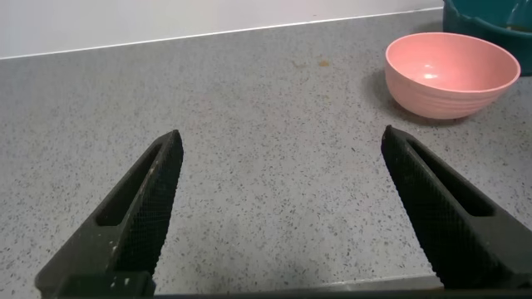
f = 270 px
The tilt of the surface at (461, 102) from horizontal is 72°.
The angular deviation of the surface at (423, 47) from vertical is 23°.
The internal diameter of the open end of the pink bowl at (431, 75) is 0.139m.
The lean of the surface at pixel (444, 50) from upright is 20°.
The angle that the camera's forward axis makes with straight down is 44°.
